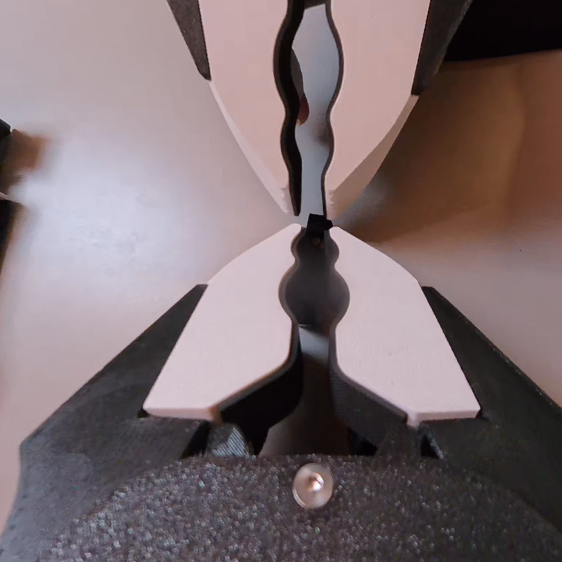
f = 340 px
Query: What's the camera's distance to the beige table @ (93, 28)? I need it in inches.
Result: 8.2 inches
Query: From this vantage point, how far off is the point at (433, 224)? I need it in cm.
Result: 14.6 centimeters
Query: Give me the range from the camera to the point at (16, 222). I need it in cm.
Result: 18.5 centimeters
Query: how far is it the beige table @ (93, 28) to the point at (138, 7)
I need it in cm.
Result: 3.0 centimeters
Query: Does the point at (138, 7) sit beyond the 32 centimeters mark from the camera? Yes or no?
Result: no
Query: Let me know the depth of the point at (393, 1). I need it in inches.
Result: 3.1 inches
